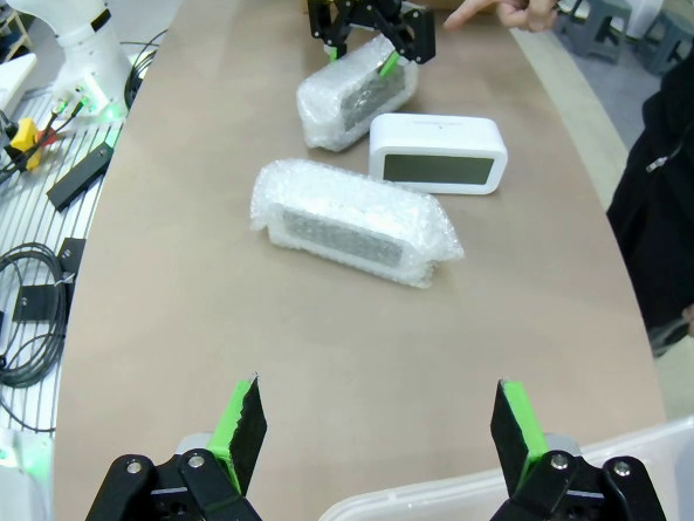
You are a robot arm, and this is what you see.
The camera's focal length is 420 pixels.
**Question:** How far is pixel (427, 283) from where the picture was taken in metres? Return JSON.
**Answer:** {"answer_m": 0.385}

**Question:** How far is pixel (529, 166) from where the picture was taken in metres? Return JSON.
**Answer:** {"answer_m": 0.462}

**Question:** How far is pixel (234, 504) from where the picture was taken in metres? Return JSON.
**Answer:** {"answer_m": 0.076}

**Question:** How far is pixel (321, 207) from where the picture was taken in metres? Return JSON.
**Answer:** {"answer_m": 0.340}

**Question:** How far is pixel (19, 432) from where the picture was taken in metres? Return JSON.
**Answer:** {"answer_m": 0.435}

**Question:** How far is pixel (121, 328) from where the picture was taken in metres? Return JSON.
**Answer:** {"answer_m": 0.371}

